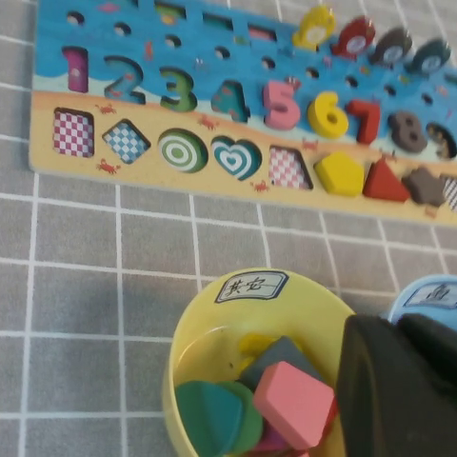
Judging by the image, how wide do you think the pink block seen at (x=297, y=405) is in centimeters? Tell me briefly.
Just about 3.3 centimeters.
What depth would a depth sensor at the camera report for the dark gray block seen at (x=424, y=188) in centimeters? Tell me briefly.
That's 42.2 centimeters.
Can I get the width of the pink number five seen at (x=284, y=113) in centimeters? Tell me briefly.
I'd say 2.4 centimeters.
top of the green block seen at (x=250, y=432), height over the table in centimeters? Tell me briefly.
It reaches 3.5 centimeters.
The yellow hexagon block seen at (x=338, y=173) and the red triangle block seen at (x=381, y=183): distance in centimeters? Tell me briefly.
About 3.7 centimeters, straight-line.
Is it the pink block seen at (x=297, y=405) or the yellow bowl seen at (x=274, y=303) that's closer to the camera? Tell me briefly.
Looks like the pink block.
